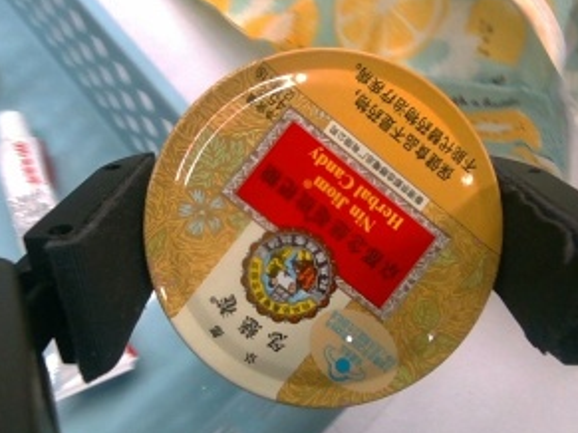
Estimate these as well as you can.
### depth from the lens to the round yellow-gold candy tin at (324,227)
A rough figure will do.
Approx. 7 centimetres.

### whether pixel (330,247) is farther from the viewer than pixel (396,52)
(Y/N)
N.

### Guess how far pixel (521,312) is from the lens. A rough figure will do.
Approx. 8 centimetres.

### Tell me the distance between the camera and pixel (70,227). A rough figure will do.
Approx. 6 centimetres.

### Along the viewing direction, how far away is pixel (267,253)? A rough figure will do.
Approx. 7 centimetres.

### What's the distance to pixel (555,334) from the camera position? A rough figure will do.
Approx. 7 centimetres.

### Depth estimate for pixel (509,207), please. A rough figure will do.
Approx. 8 centimetres.

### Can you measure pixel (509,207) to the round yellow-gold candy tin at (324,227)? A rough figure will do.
Approx. 3 centimetres.

